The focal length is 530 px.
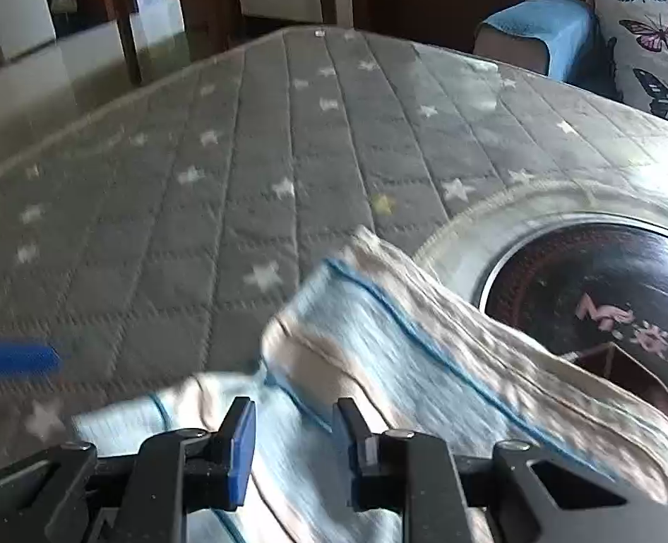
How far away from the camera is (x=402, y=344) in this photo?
9.35 inches

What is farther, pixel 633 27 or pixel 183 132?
pixel 633 27

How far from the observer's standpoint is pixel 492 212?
1.211 ft

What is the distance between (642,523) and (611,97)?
1.486 metres

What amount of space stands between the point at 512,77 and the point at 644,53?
0.953 meters

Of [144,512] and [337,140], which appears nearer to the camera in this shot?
[144,512]

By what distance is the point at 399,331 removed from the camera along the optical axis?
0.794 feet

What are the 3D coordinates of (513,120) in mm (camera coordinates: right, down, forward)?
(177, -147, 477)

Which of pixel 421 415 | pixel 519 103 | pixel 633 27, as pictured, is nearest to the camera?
pixel 421 415

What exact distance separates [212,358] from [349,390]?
0.092 meters

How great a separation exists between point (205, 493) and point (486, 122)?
0.460 metres

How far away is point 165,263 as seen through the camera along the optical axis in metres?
0.341

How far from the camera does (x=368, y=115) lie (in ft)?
1.609

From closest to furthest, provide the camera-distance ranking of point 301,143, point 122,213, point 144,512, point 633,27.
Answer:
point 144,512 < point 122,213 < point 301,143 < point 633,27

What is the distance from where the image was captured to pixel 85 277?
0.336 meters

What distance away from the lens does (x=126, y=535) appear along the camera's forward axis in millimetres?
59

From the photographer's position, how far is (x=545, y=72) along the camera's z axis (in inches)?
44.13

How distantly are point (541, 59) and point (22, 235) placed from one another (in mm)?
1148

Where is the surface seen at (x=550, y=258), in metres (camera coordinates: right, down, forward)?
(0.146, -0.009, 0.332)

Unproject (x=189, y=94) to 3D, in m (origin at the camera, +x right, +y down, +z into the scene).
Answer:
(-0.163, -0.204, 0.564)

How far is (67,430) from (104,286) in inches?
4.46

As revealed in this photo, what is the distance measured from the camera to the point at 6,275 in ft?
1.123

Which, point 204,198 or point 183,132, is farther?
point 183,132
